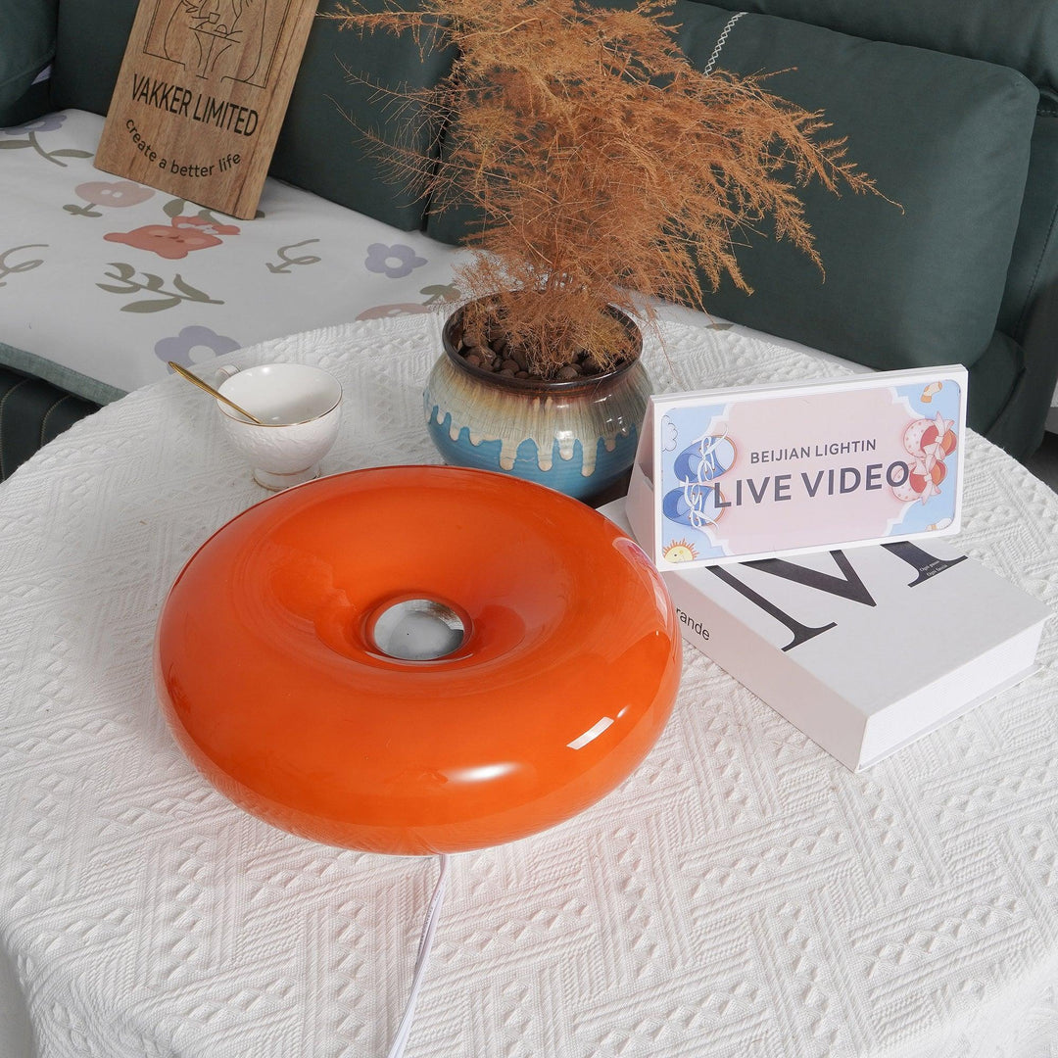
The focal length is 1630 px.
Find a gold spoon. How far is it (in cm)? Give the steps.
Location: (214, 392)
Opposite edges: (168, 361), (264, 425)
Span in pixels = √((264 - 168)² + (425 - 361)²) = 115 px
Real span ≈ 8.1 cm
Distance = focal length · real span / span in pixels = 1630 · 8.1 / 115 = 114.8 cm
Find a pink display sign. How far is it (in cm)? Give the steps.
Location: (797, 466)
Opposite edges: (630, 495), (963, 438)
Span in pixels = √((963 - 630)² + (495 - 438)²) = 338 px
Real span ≈ 21.4 cm
Distance = focal length · real span / span in pixels = 1630 · 21.4 / 338 = 103.2 cm
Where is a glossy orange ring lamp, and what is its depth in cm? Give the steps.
Location: (418, 657)
Opposite edges: (156, 661), (676, 652)
Span in pixels = √((676 - 156)² + (661 - 652)²) = 520 px
Real span ≈ 28.4 cm
Distance = focal length · real span / span in pixels = 1630 · 28.4 / 520 = 89.0 cm
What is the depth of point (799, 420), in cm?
102.2
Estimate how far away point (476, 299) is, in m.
1.106
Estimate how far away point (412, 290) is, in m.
1.705
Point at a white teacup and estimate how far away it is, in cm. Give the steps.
Location: (282, 418)
Opposite edges: (259, 365), (309, 480)
Span in pixels = √((309 - 259)² + (480 - 365)²) = 125 px
Real span ≈ 8.9 cm
Distance = focal length · real span / span in pixels = 1630 · 8.9 / 125 = 116.1 cm
